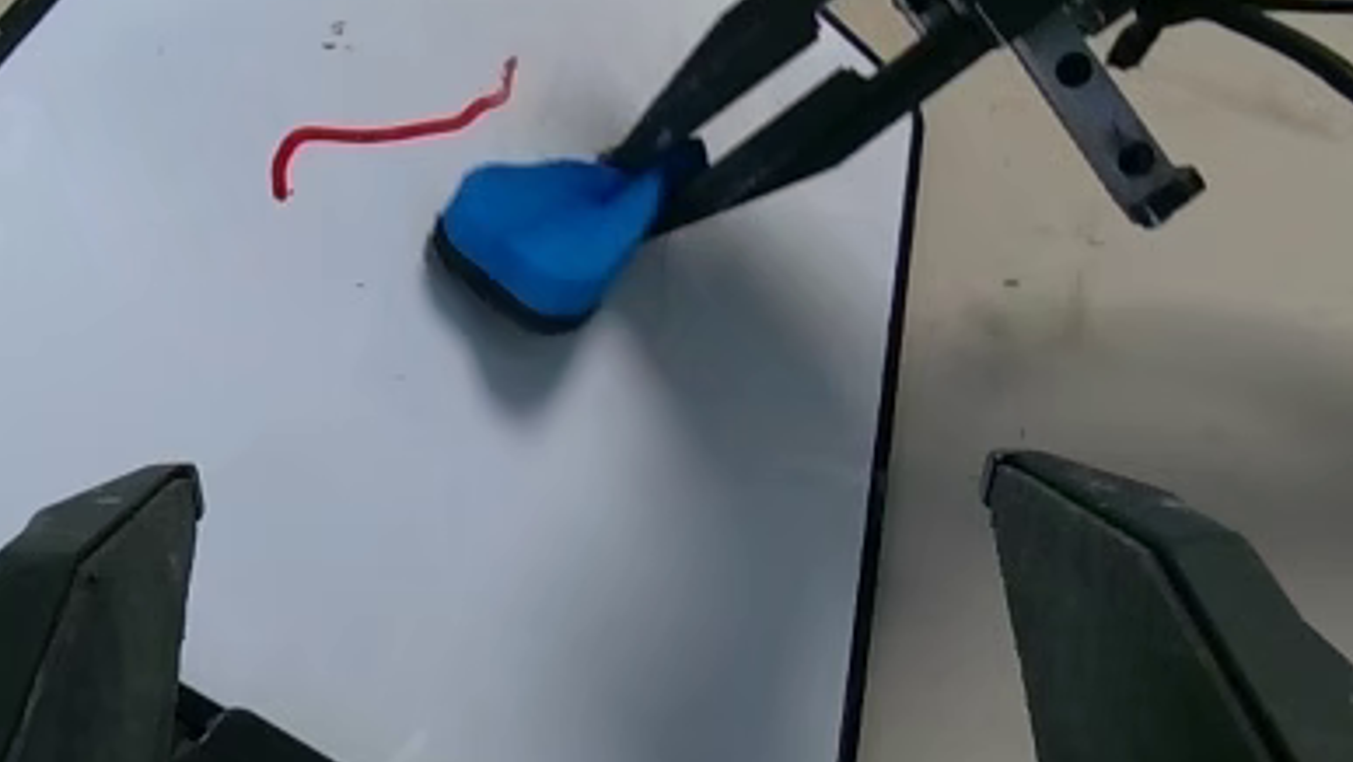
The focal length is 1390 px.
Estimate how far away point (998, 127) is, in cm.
19.8
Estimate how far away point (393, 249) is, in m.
0.116
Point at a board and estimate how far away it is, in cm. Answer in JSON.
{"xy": [547, 578], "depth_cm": 11.5}
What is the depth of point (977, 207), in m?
0.188
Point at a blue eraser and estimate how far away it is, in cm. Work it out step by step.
Position in the image: (540, 235)
Edge pixels: (513, 166), (634, 254)
Size in the image = √((634 − 513)² + (254 − 166)²) = 150 px
True size ≈ 1.3 cm
Depth = focal length × true size ÷ size in the image = 1390 × 1.3 ÷ 150 = 12.0 cm
